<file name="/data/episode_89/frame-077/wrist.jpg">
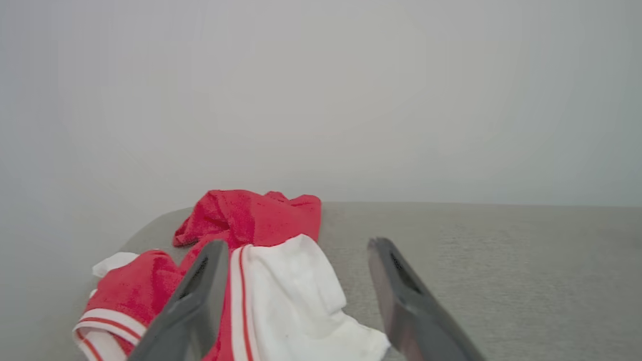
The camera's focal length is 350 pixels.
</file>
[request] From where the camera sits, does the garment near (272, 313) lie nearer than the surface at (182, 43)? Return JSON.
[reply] {"value": true}
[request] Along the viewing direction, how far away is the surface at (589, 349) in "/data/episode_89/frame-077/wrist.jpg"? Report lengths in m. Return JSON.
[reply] {"value_m": 0.247}
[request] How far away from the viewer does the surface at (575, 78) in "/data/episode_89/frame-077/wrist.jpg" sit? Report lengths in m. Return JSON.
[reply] {"value_m": 0.524}
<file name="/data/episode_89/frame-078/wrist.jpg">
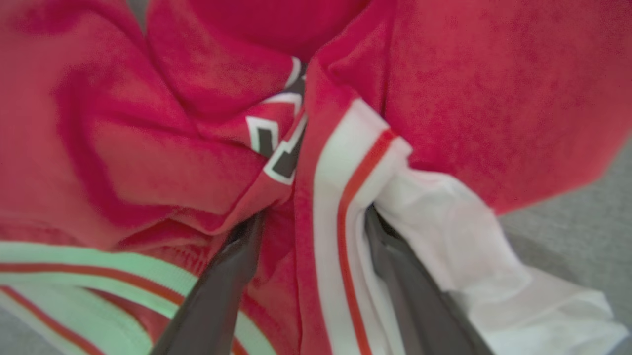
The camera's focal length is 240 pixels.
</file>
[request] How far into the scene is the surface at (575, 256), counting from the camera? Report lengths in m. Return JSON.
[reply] {"value_m": 0.088}
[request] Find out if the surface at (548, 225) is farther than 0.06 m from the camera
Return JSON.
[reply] {"value": true}
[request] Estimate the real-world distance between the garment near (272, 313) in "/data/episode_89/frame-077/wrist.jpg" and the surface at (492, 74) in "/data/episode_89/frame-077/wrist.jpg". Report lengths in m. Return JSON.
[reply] {"value_m": 0.466}
